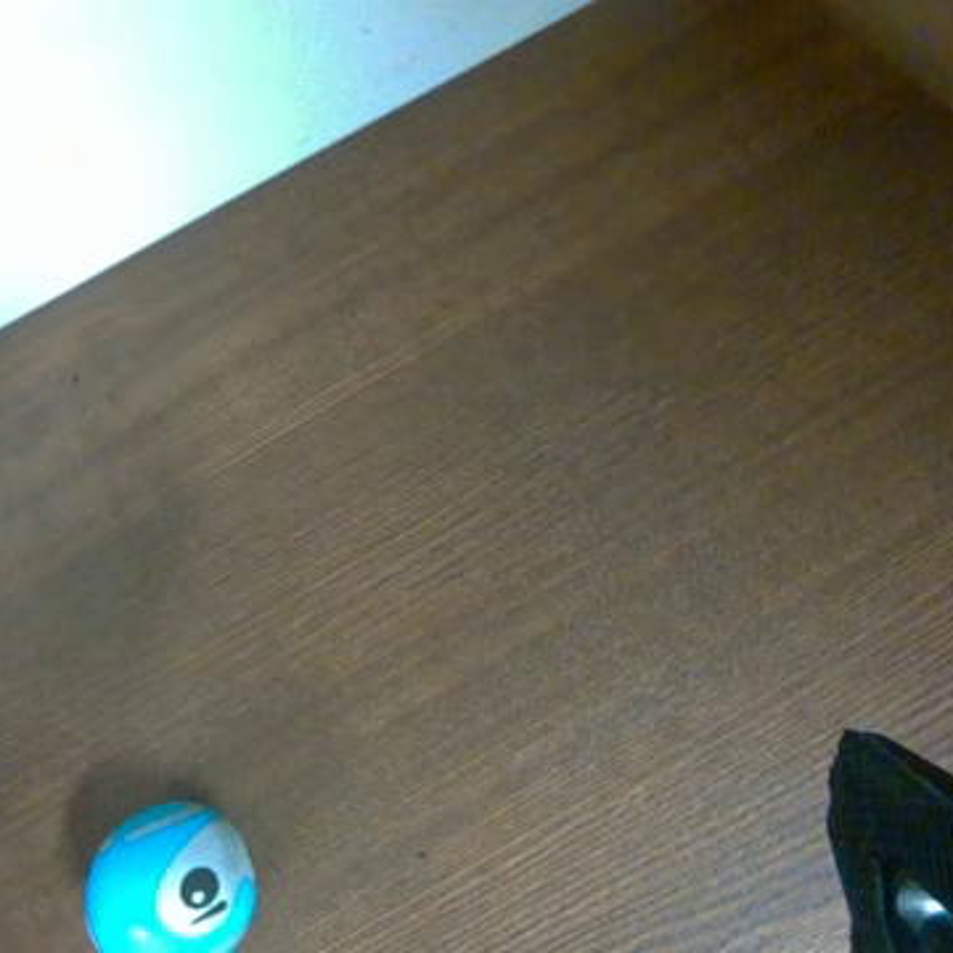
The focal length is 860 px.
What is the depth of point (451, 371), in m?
0.407
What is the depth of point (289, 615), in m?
0.372
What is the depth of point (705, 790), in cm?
31.6
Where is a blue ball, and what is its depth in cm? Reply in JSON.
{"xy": [170, 890], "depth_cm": 28.1}
